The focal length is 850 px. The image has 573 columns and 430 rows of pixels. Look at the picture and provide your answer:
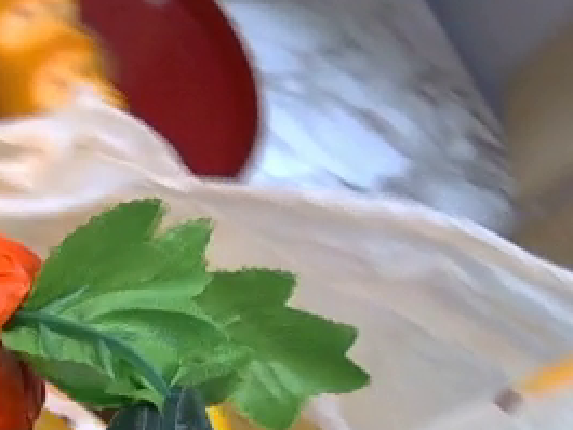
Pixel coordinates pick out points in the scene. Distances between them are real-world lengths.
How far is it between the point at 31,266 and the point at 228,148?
1.558 feet

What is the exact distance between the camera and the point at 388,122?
0.801 meters

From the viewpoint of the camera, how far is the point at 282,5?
797mm

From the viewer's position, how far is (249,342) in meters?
0.150

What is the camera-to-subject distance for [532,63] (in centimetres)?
90.6

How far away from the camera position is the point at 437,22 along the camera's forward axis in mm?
977

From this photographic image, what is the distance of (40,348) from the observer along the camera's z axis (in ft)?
0.410

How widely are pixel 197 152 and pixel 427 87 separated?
35.0 centimetres

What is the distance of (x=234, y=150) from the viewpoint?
0.602m

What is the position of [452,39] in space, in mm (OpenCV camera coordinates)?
(184, -195, 994)

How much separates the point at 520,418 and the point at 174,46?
48.6 centimetres

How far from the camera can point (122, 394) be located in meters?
0.126

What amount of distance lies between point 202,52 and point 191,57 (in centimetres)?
1.2

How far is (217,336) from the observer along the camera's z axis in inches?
5.47

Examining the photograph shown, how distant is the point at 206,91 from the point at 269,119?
6.3 cm

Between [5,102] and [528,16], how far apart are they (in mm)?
638

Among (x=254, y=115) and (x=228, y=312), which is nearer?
(x=228, y=312)

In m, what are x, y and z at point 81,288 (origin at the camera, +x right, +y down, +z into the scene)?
(-0.033, 0.012, 0.134)

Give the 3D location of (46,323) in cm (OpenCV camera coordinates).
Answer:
(-3.7, 1.7, 12.8)
